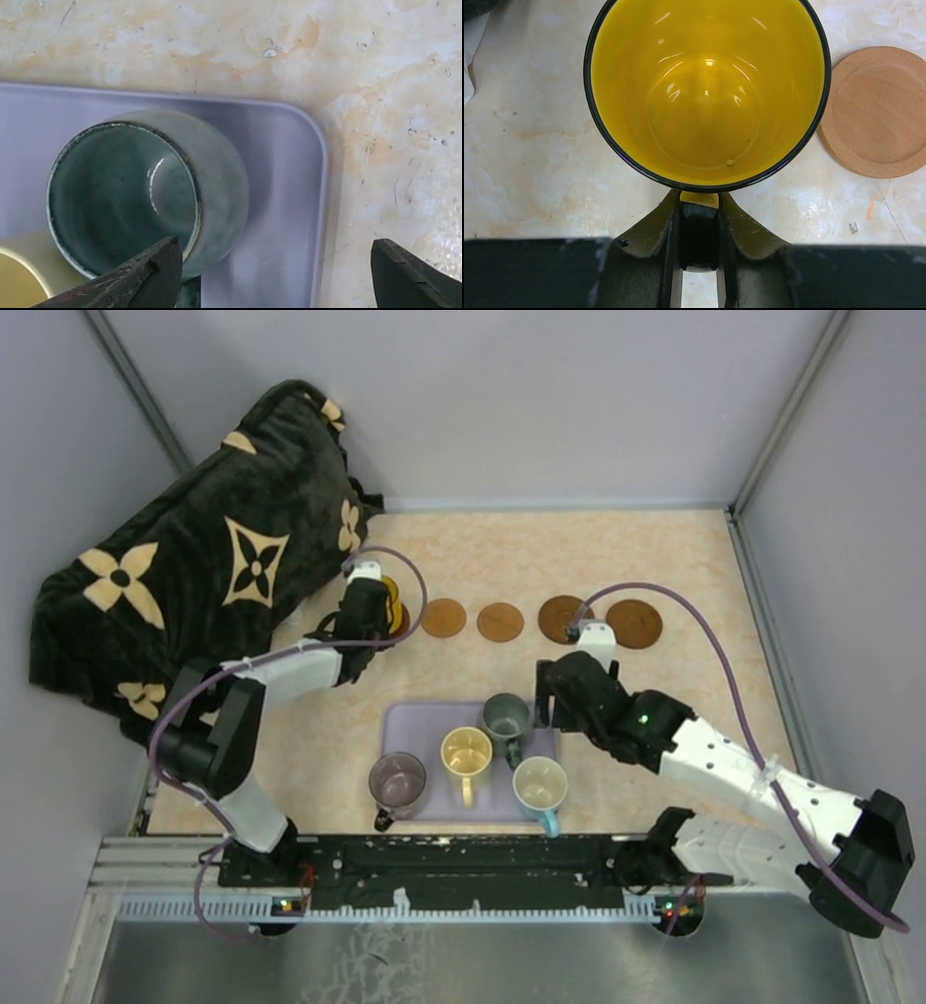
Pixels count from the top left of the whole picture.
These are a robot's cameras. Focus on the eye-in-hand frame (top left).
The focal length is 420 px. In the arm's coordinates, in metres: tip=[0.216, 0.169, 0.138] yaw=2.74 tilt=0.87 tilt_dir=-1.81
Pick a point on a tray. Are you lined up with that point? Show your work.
Tray: at (278, 145)
Going straight down, the gripper lands at: (313, 219)
Gap right in the image ≈ -0.022 m
Gap up in the image ≈ 0.047 m
Image right, in the arm's axes = (cos(yaw), sin(yaw)) = (cos(2.74), sin(2.74)) = (-0.920, 0.391)
Image up, in the arm's axes = (-sin(yaw), cos(yaw)) = (-0.391, -0.920)
Move = gap right × image right + gap up × image up = -0.022 × (-0.920, 0.391) + 0.047 × (-0.391, -0.920) = (0.002, -0.052) m
Target = tip + move = (0.216, 0.169) + (0.002, -0.052) = (0.218, 0.117) m
Length of the move = √(0.002² + (-0.052)²) = 0.052 m
Lined up (within 0.02 m)? 0.052 ≥ 0.02, so no
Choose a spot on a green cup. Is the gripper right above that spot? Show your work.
Green cup: at (141, 194)
Going straight down, the gripper lands at: (313, 219)
Gap right in the image ≈ -0.110 m
Gap up in the image ≈ 0.015 m
Image right, in the arm's axes = (cos(yaw), sin(yaw)) = (cos(2.74), sin(2.74)) = (-0.920, 0.391)
Image up, in the arm's axes = (-sin(yaw), cos(yaw)) = (-0.391, -0.920)
Move = gap right × image right + gap up × image up = -0.110 × (-0.920, 0.391) + 0.015 × (-0.391, -0.920) = (0.095, -0.057) m
Target = tip + move = (0.216, 0.169) + (0.095, -0.057) = (0.311, 0.112) m
Length of the move = √(0.095² + (-0.057)²) = 0.111 m
Lined up (within 0.02 m)? 0.111 ≥ 0.02, so no
